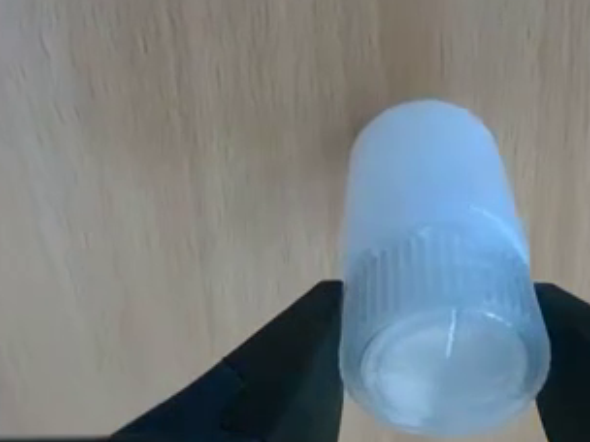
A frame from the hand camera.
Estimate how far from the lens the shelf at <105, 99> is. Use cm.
14.2

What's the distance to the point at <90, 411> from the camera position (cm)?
18.2

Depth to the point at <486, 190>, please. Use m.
0.106

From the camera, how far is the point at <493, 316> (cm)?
8.2

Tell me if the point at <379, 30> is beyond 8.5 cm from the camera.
yep

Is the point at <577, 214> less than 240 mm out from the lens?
yep

